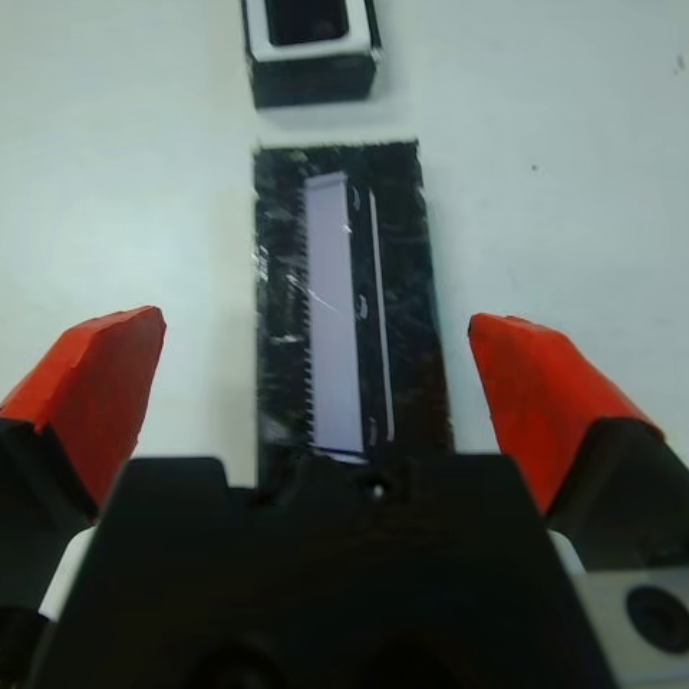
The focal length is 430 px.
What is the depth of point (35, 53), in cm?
18.5
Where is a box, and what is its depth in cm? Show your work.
Pixel: (312, 50)
Edge pixels: (247, 54), (379, 43)
Span in pixels = √((379 - 247)² + (54 - 43)²) = 132 px
Real span ≈ 4.7 cm
Distance = focal length · real span / span in pixels = 430 · 4.7 / 132 = 15.3 cm
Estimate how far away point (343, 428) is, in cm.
11.9
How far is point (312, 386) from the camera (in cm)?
12.2
